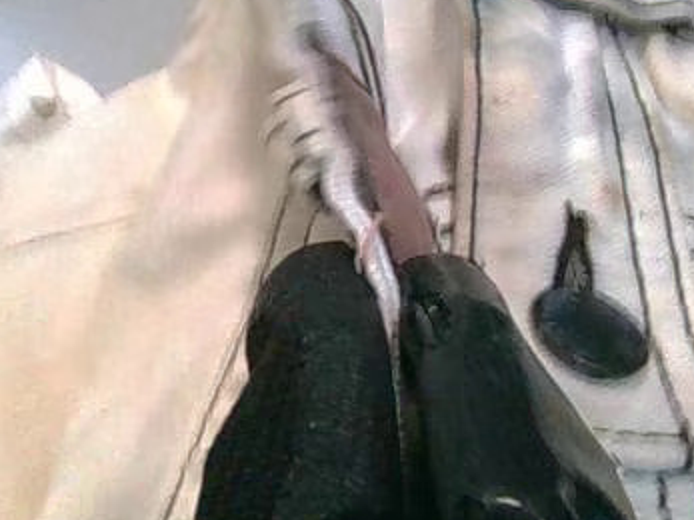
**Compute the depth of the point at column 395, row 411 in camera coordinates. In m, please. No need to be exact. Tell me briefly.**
Depth: 0.07 m.

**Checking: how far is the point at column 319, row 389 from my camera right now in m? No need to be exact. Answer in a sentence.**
It's 0.07 m away.

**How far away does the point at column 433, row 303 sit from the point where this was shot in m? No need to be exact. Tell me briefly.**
Maybe 0.08 m.

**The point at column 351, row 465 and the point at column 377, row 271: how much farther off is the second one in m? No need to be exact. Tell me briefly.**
Estimated 0.02 m.

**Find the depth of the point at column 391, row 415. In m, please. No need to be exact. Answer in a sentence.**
It's roughly 0.07 m from the lens.

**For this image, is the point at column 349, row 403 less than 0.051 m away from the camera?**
no

